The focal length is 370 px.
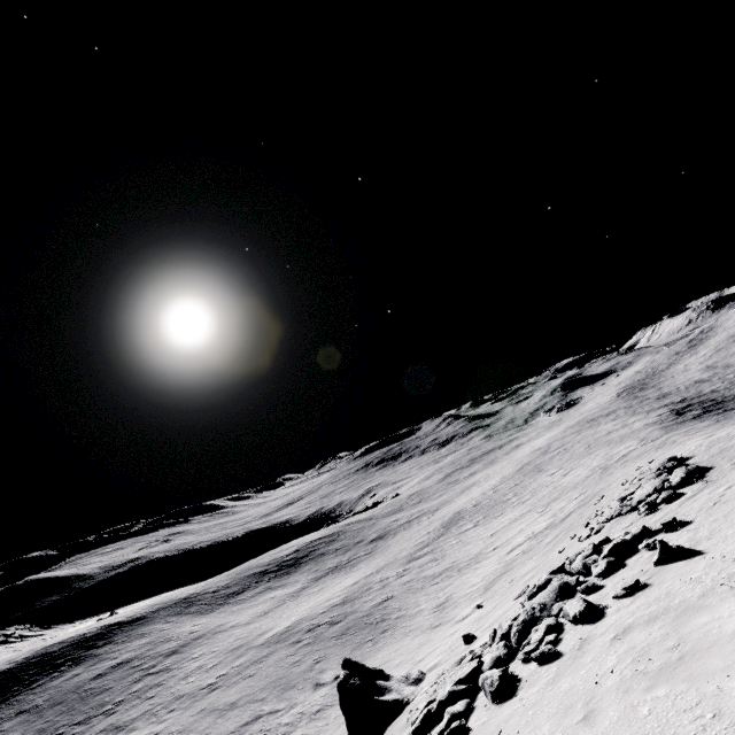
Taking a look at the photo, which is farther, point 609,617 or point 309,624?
point 309,624

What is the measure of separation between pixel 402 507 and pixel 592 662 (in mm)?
75674

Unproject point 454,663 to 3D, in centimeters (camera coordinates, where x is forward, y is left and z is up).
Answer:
(1323, -312, -1065)

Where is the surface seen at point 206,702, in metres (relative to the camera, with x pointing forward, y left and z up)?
(23.81, 10.46, -21.69)

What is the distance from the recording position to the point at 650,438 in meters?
33.1

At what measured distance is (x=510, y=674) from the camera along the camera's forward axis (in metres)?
9.34

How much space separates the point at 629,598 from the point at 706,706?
476 centimetres

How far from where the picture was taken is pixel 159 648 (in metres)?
39.7

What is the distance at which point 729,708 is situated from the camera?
4359 millimetres

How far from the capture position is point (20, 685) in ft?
134

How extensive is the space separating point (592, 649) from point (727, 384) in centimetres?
6650

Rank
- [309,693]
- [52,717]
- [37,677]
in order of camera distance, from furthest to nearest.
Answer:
[37,677]
[52,717]
[309,693]

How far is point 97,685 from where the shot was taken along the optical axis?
35.0 meters

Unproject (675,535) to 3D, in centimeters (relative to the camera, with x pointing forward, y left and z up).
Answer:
(1089, -914, -499)

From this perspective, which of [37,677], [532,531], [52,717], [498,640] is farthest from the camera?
[37,677]

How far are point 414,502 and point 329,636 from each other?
5600 cm

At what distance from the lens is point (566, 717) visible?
616 cm

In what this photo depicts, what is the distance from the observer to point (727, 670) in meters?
4.93

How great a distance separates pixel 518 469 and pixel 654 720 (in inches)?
2069

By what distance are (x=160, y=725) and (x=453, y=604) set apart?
67.1 feet

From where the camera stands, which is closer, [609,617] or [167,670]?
[609,617]

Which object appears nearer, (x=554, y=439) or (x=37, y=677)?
(x=37, y=677)

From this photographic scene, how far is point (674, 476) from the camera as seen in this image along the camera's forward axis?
16.2 m
